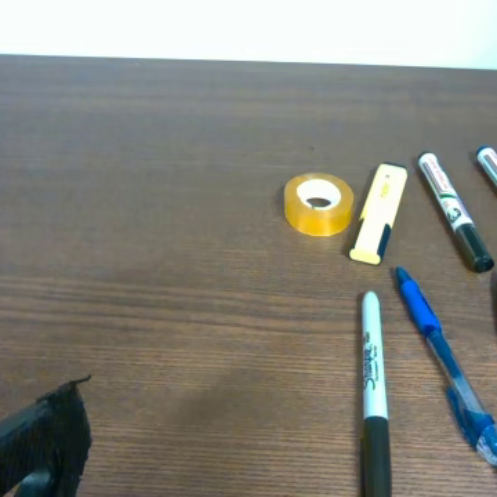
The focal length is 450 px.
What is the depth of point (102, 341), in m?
0.267
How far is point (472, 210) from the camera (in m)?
0.365
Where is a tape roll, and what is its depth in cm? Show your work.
Position in the image: (319, 198)
Opposite edges: (285, 204), (351, 204)
Span in pixels = 351 - 285 = 66 px
True span: about 5.0 cm
Depth = focal length * true span / span in pixels = 450 * 5.0 / 66 = 34.1 cm
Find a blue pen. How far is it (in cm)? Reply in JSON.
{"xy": [475, 421], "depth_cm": 22.9}
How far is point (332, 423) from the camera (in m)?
0.235
